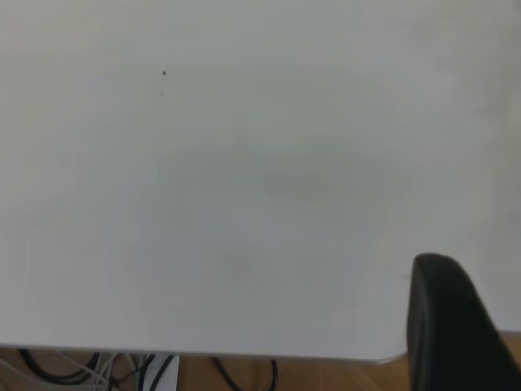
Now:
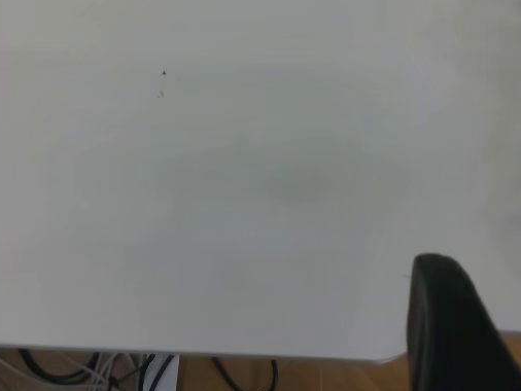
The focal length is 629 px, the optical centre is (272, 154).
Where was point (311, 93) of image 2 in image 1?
[311, 93]
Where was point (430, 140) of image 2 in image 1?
[430, 140]
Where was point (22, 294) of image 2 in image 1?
[20, 294]
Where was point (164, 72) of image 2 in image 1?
[164, 73]
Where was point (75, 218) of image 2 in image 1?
[74, 218]
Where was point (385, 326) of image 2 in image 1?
[384, 327]
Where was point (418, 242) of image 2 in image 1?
[418, 242]
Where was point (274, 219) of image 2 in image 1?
[273, 219]
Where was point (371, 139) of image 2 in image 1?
[370, 139]
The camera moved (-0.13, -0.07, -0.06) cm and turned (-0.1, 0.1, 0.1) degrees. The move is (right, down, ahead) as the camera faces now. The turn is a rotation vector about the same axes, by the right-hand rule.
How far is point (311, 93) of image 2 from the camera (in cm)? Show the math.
Match in image 1: (311, 93)
Lens distortion: small
With the camera's turn undone = (311, 93) rotated by (0.1, -0.1, -0.1) degrees = (310, 92)
Parallax in x = 310 - 311 = -1 px, too small to triangulate
Estimated depth ≈ 52.8 cm
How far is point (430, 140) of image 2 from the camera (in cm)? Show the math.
Match in image 1: (430, 140)
Lens distortion: small
With the camera's turn undone = (430, 140) rotated by (0.1, -0.1, -0.1) degrees = (429, 139)
Parallax in x = 429 - 430 = -1 px, too small to triangulate
Estimated depth ≈ 51.0 cm
